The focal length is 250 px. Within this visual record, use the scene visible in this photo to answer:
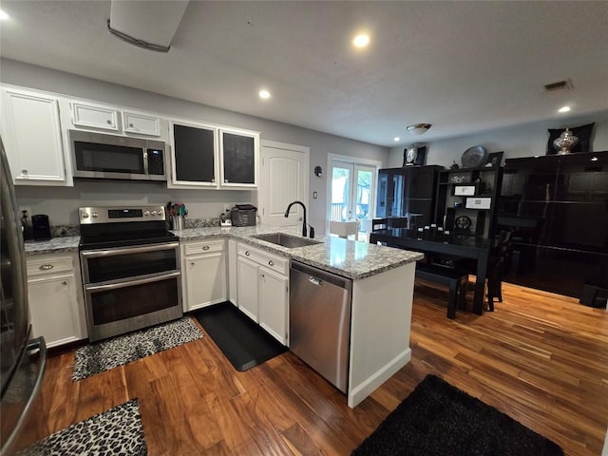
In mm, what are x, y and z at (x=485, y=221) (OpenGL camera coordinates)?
(3272, 111, -4488)

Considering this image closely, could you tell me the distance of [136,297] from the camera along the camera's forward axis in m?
2.34

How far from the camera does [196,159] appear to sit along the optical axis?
287cm

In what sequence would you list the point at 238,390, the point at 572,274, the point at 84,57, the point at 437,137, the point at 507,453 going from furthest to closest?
1. the point at 437,137
2. the point at 572,274
3. the point at 84,57
4. the point at 238,390
5. the point at 507,453

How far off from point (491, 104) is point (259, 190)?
3.16 m

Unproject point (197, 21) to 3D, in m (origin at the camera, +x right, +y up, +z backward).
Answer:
(-0.70, 1.36, -1.64)

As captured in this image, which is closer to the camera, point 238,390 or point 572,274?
point 238,390

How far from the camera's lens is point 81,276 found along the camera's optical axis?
6.91 ft

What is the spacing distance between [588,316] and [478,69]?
311cm

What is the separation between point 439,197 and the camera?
16.1ft

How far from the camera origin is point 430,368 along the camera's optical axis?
6.59 ft

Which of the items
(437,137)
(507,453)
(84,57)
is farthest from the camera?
(437,137)

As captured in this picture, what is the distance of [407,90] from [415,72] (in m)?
0.41

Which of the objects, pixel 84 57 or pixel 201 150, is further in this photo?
pixel 201 150

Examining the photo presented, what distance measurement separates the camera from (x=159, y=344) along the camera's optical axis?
88.5 inches

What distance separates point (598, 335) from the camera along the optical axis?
2.52 m

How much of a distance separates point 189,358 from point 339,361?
1.28 metres

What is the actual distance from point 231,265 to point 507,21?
3.00 m

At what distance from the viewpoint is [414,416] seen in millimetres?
1557

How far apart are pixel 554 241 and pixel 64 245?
225 inches

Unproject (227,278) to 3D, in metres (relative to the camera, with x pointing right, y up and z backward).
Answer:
(-0.90, -0.60, -2.92)

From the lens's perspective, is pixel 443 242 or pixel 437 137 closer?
pixel 443 242

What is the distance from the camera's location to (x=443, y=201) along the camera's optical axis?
495 cm
